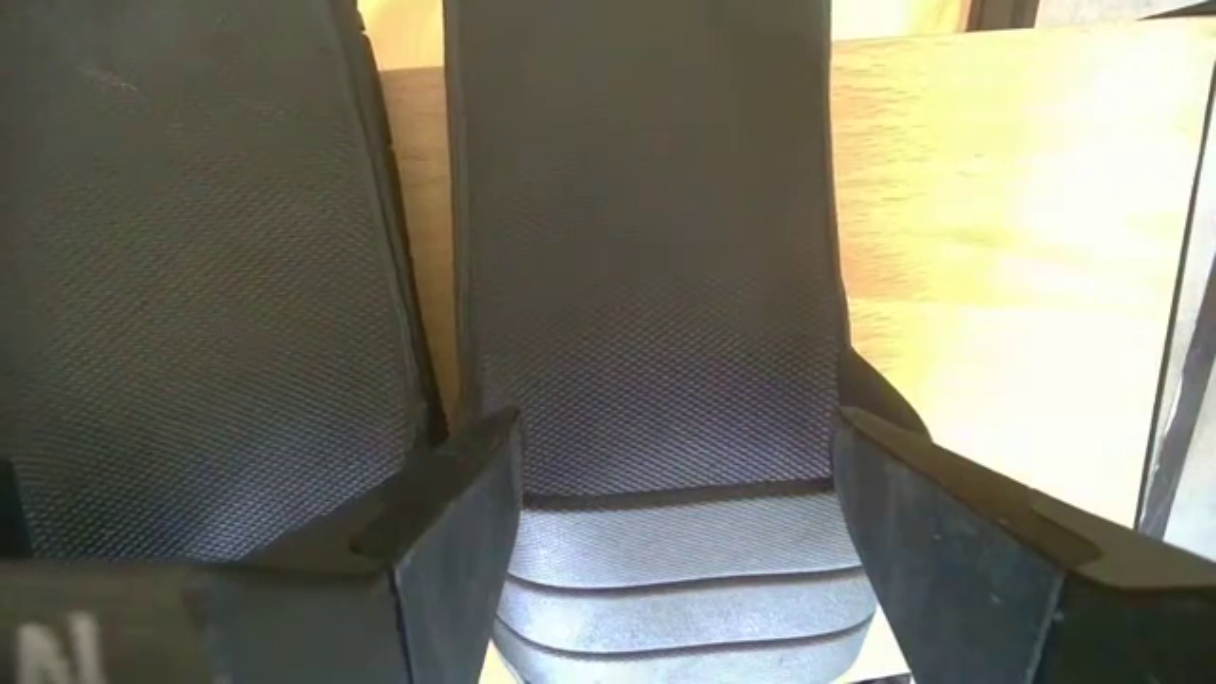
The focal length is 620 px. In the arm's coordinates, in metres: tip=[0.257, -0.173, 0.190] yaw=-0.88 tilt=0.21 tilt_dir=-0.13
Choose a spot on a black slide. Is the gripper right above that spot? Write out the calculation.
Black slide: pixel (656, 323)
Where the gripper would land: (654, 422)
Gap right in the image: about 0.002 m
Gap up in the image: about 0.018 m
Image right, in the arm's axes = (cos(yaw), sin(yaw)) = (cos(-0.88), sin(-0.88)) = (0.637, -0.771)
Image up, in the arm's axes = (-sin(yaw), cos(yaw)) = (0.771, 0.637)
Move = gap right * image right + gap up * image up = 0.002 * (0.637, -0.771) + 0.018 * (0.771, 0.637) = (0.015, 0.010) m
New position = tip + move = (0.257, -0.173) + (0.015, 0.010) = (0.272, -0.163) m
Distance to move = sqrt(0.015^2 + 0.010^2) = 0.018 m
Lined up (within 0.02 m)? 0.018 < 0.02, so yes
